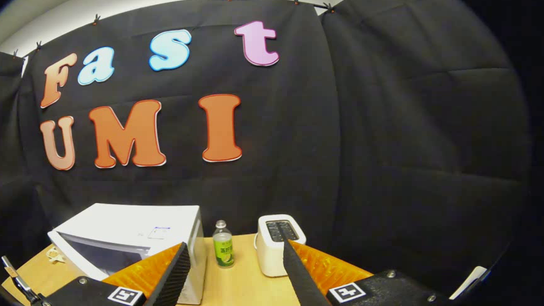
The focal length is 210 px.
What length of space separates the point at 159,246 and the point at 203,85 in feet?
2.243

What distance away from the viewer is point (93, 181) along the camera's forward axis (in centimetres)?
61.7

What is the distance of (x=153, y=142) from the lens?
69.0 cm

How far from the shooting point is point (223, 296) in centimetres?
39.4

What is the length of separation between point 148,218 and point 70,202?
0.682m

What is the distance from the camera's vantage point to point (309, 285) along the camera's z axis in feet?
0.288

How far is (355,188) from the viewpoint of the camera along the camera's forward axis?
2.813ft

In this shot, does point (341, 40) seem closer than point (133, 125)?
No

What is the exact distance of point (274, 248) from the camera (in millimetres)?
473

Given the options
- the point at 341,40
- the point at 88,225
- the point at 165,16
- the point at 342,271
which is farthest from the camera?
the point at 341,40

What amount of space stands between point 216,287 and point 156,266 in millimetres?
503

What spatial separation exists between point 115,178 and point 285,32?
114.5 cm

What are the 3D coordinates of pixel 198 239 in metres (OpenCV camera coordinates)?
(-0.204, 0.290, 0.496)

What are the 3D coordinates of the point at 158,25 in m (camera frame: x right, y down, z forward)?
(-0.488, -0.694, 0.624)

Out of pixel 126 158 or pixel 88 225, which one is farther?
pixel 126 158

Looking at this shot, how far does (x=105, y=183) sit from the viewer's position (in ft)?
2.095

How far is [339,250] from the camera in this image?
892 mm

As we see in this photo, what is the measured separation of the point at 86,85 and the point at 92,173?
48.2cm

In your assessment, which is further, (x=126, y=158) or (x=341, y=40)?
(x=341, y=40)

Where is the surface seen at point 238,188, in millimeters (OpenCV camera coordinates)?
(-141, 176, 826)

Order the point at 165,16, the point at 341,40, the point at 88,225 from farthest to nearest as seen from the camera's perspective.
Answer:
the point at 341,40, the point at 165,16, the point at 88,225

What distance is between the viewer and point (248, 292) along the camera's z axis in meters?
0.424

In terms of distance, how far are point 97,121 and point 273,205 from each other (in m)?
0.916
